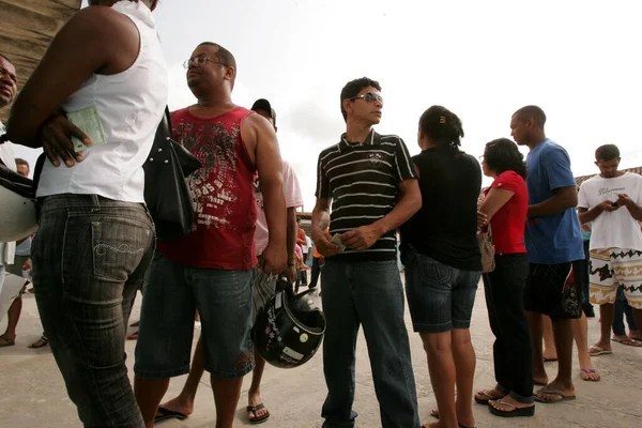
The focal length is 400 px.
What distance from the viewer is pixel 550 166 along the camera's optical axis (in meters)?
3.10

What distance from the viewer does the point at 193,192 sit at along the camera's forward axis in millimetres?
1899

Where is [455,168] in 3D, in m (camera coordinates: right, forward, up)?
(0.80, 2.36, 0.27)

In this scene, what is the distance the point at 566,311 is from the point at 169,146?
292cm

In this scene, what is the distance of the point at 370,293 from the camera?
2031mm

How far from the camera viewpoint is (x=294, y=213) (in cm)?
271

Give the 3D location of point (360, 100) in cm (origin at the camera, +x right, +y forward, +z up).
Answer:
(23, 236, 68)

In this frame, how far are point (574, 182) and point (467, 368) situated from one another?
5.56 feet

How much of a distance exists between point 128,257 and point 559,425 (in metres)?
2.66

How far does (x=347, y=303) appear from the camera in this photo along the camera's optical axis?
2127mm

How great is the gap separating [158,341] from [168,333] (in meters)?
0.06

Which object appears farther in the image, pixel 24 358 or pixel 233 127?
pixel 24 358

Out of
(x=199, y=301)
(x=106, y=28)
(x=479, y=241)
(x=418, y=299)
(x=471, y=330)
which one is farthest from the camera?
(x=471, y=330)

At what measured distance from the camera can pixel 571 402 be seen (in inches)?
109

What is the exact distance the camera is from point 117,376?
1.13m

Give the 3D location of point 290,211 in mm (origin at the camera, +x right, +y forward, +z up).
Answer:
(-206, 2682, 18)

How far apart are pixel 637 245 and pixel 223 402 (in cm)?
430

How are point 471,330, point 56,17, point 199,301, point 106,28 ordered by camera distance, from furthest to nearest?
point 471,330, point 56,17, point 199,301, point 106,28

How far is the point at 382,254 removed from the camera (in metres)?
2.08

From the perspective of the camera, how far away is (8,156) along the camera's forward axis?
2.30 m

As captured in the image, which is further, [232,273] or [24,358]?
[24,358]

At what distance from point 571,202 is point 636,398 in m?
1.46

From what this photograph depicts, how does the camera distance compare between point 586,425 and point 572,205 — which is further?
point 572,205
